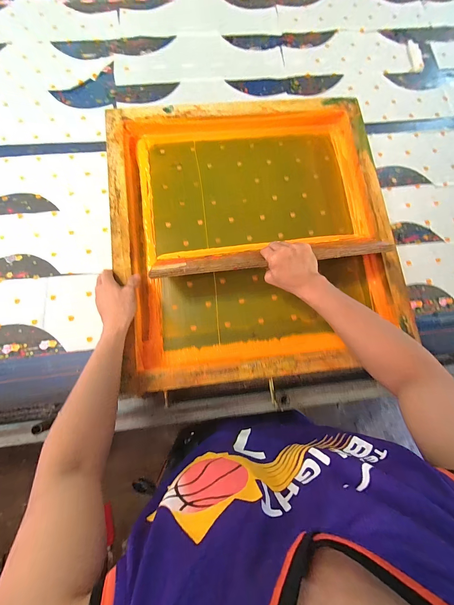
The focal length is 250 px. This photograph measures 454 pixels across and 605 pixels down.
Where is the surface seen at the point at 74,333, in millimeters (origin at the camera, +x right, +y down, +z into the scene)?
(-330, 68, 531)

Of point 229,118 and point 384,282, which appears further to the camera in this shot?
point 229,118

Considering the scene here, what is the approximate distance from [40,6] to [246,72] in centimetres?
63.3

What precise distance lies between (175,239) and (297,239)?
28.7cm

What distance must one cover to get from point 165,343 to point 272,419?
0.284m

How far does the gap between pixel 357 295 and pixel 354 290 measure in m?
0.015

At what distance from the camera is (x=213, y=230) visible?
596 millimetres

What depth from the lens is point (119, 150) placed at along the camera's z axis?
572mm

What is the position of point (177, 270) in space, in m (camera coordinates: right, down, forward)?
(-0.095, -0.062, 0.468)

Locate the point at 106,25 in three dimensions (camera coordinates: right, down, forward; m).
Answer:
(-0.346, -0.794, 0.703)

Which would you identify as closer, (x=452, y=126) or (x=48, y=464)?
(x=48, y=464)

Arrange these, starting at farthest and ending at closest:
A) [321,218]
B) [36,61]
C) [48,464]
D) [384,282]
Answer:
1. [36,61]
2. [321,218]
3. [384,282]
4. [48,464]

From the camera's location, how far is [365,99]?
688 mm

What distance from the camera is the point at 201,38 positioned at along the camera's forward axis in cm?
69.2

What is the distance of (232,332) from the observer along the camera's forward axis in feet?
1.800

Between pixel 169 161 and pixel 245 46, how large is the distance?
433 millimetres

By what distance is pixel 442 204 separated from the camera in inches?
24.32

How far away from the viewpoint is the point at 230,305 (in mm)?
562

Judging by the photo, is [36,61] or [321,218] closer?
[321,218]

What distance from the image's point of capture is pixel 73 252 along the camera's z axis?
1.853ft

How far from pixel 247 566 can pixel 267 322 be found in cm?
41.7

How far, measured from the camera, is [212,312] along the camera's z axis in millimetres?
558

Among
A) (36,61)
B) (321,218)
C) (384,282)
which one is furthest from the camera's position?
(36,61)
